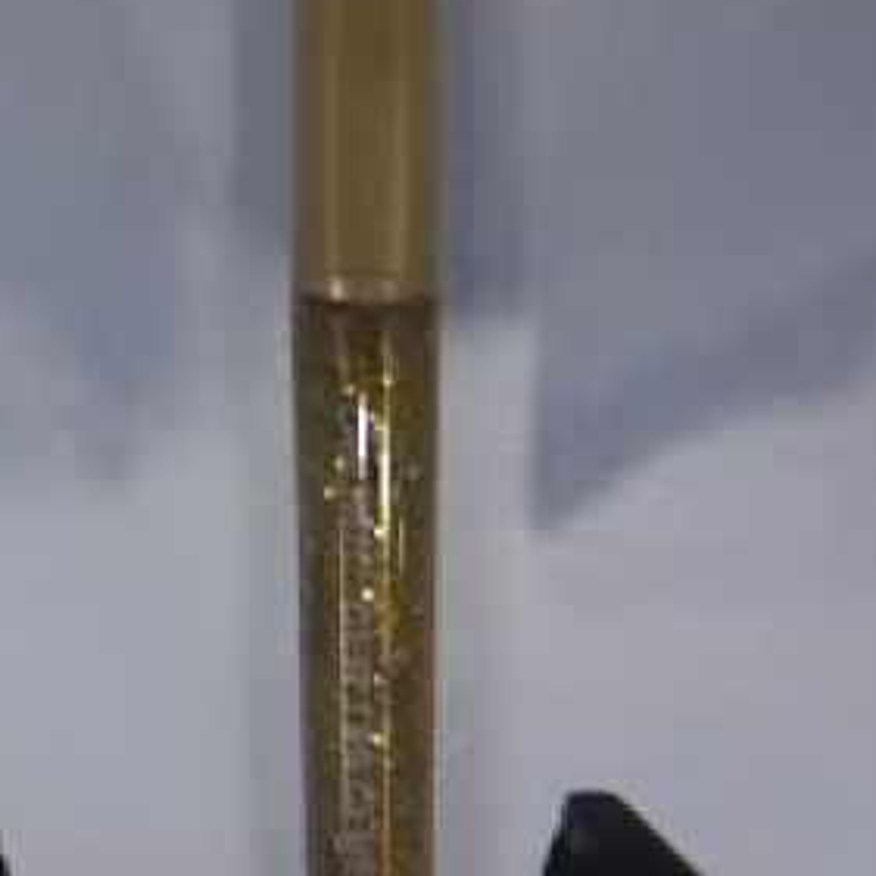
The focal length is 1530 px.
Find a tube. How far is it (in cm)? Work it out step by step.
Pixel: (366, 487)
Endpoints: (297, 494), (438, 494)
Size in pixels = 438 - 297 = 141 px
Physical size ≈ 1.4 cm
Distance = focal length · physical size / size in pixels = 1530 · 1.4 / 141 = 15.2 cm
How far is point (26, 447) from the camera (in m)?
0.165
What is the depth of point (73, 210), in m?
0.154
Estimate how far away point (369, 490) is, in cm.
14.9
